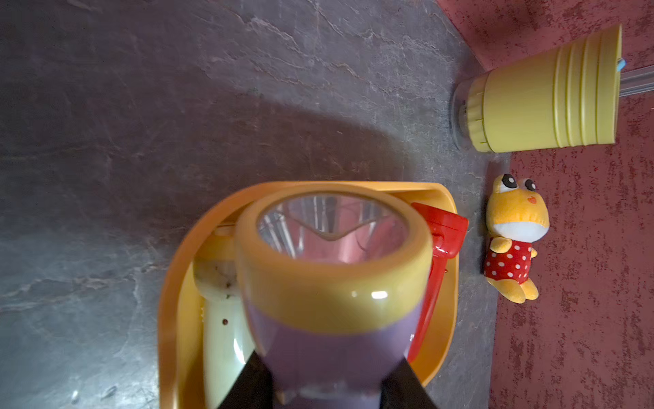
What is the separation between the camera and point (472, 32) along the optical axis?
1.244 ft

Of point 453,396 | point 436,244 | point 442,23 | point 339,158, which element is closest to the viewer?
point 436,244

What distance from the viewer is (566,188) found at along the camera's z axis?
504mm

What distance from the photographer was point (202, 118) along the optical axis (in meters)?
0.145

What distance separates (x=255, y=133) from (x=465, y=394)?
0.560m

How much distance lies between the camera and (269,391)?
62 mm

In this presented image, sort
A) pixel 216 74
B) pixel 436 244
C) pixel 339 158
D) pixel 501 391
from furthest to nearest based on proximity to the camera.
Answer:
pixel 501 391, pixel 339 158, pixel 436 244, pixel 216 74

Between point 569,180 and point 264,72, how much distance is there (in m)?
0.673

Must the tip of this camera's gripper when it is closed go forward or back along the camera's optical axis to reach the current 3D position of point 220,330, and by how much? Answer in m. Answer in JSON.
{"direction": "forward", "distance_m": 0.027}

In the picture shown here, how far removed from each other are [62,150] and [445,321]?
0.309m

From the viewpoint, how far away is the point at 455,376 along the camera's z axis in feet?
1.309

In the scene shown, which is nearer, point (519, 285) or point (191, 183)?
point (191, 183)

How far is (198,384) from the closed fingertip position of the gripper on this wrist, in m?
0.084

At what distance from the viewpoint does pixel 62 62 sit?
0.354 ft

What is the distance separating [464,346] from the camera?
0.417 metres

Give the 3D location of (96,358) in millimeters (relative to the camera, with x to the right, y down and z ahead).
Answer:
(-119, 76, 119)

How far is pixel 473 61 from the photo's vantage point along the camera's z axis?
1.286 feet

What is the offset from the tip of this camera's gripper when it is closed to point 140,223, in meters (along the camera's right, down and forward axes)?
(-0.103, -0.040, 0.033)

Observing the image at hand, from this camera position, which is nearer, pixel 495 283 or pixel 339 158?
pixel 339 158

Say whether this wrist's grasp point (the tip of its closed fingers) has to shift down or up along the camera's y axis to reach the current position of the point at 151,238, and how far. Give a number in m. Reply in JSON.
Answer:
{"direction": "up", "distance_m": 0.032}

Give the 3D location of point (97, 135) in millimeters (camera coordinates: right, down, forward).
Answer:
(-115, -32, 116)

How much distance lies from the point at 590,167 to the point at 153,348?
0.758 m

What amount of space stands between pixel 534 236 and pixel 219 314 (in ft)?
1.662

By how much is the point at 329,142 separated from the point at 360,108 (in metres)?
0.053

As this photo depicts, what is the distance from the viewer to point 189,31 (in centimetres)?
13.9

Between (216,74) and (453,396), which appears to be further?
(453,396)

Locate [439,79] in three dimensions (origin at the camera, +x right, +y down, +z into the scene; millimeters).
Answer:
(162, -163, 323)
